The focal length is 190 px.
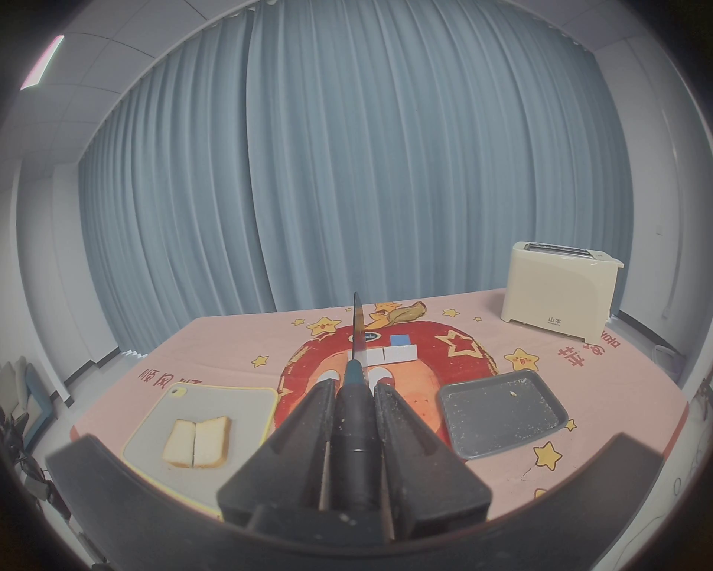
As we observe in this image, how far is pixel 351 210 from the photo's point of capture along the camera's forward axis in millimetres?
932

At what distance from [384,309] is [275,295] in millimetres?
761

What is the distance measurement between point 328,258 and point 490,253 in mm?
924

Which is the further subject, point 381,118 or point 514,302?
point 381,118

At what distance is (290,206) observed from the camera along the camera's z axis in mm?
920

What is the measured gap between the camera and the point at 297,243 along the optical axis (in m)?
0.979

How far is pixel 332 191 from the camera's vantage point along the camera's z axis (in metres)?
0.883

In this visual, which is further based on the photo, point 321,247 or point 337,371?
point 321,247

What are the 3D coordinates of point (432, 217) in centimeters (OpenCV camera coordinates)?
(39.3, -35.8, 93.8)

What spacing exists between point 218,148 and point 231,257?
65.4cm

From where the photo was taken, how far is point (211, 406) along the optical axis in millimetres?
233

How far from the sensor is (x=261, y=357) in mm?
361

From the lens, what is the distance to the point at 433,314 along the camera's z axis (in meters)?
0.443

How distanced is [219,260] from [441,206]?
1335 mm

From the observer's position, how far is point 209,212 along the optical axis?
94.6 cm

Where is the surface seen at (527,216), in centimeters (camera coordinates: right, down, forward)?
(98.4, -40.1, 85.2)

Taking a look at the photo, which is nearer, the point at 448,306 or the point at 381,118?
the point at 448,306
